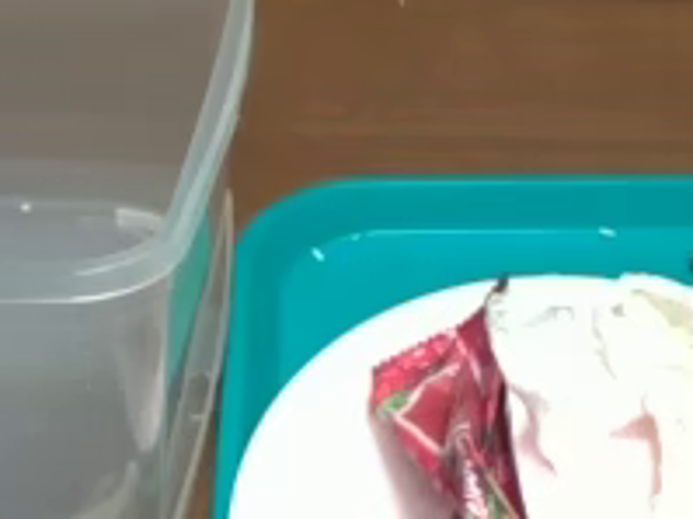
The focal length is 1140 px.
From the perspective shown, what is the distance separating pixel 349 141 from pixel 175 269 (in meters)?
0.245

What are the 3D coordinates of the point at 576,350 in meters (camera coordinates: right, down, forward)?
(0.063, 0.025, 0.308)

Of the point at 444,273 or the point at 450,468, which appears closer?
the point at 450,468

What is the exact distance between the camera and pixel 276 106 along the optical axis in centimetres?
49.4

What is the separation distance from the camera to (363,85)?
51.1 centimetres

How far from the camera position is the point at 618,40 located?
556 millimetres

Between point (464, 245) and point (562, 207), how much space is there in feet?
0.132

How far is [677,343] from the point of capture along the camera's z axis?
0.317 meters

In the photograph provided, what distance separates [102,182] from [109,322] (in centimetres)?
18.7

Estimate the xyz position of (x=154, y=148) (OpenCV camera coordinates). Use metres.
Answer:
(-0.065, -0.040, 0.409)

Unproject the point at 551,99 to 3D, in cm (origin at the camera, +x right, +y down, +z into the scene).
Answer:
(9.3, -7.2, 50.2)

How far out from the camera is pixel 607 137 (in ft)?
1.567

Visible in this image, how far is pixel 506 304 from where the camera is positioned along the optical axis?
1.082 feet

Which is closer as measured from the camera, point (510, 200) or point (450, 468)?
point (450, 468)

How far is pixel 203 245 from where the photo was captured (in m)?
0.264

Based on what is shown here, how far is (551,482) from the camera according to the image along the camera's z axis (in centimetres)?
28.6

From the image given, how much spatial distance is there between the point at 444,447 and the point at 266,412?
51 millimetres

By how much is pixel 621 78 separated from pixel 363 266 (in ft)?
0.641

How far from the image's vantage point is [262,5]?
57.7 centimetres

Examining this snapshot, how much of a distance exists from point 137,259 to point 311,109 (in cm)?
27.0
